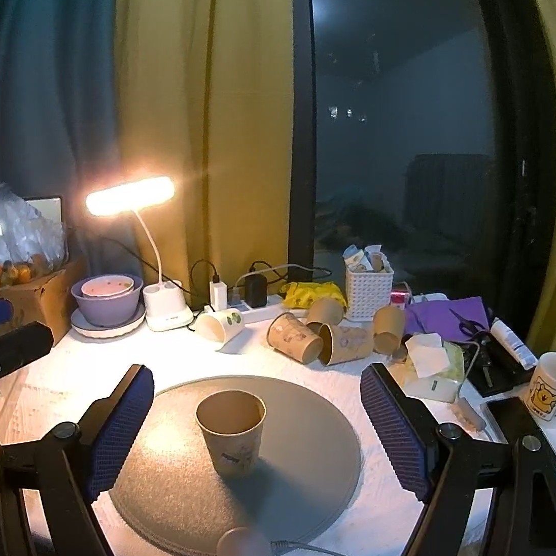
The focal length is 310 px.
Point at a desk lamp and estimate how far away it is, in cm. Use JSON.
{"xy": [166, 309], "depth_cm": 67.5}
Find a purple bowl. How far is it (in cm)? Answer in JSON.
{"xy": [104, 312], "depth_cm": 58.2}
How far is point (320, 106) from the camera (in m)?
0.66
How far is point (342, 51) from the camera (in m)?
0.62
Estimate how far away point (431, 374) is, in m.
0.39
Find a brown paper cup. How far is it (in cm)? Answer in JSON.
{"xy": [290, 337], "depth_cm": 52.3}
